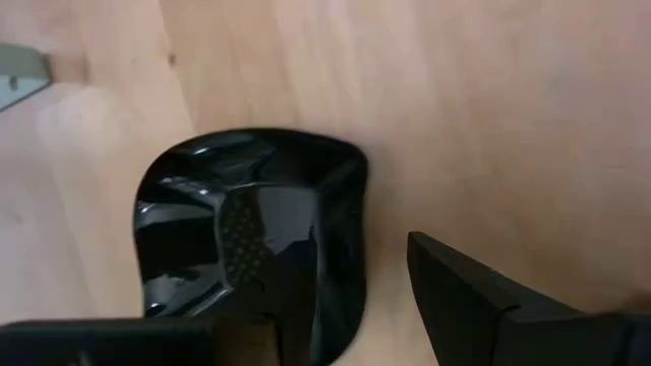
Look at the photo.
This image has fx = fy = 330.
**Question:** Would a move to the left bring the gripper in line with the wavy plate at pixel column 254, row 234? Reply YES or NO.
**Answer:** YES.

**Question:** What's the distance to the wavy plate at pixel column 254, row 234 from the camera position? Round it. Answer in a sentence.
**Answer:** The wavy plate at pixel column 254, row 234 lies at roughly 5 inches from the camera.

